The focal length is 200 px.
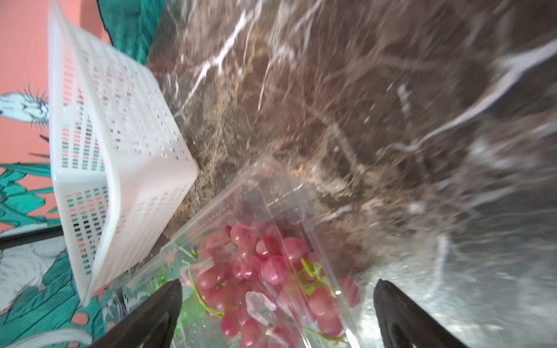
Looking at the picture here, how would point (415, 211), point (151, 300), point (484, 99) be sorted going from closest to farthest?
point (151, 300)
point (484, 99)
point (415, 211)

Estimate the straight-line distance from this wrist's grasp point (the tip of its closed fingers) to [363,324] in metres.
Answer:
0.10

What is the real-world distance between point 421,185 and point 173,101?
30.9 cm

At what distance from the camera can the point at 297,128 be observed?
0.17 metres

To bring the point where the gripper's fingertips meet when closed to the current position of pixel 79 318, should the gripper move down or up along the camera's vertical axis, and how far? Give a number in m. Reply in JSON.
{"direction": "down", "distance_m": 0.362}

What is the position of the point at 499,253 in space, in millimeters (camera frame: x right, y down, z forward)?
(120, 37, 104)

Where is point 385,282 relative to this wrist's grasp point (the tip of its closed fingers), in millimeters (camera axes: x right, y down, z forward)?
(50, -6, -6)

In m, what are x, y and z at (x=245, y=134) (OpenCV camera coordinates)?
(-0.032, -0.044, 0.207)

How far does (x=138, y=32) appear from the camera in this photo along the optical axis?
0.32m

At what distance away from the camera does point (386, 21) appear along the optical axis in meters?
0.12

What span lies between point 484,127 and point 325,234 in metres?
0.12

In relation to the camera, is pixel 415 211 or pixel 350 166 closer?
pixel 415 211

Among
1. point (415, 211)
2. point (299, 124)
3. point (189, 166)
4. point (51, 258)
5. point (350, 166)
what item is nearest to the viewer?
point (415, 211)

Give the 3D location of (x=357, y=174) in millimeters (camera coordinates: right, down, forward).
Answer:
(60, -3, 144)

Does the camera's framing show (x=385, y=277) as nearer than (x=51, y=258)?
Yes

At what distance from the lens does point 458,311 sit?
11.7cm

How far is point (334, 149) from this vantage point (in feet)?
0.50

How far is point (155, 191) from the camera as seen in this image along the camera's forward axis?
20.2 cm

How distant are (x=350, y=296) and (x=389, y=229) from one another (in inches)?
2.43

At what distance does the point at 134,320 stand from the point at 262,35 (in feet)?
0.68

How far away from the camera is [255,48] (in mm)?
188

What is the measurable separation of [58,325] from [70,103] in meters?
0.68

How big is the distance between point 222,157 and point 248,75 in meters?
0.09

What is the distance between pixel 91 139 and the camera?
1.160 feet

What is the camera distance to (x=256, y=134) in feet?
0.65

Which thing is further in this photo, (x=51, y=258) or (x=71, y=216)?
(x=51, y=258)

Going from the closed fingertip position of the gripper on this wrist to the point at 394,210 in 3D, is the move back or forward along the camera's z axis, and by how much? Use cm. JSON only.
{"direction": "forward", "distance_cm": 3.7}
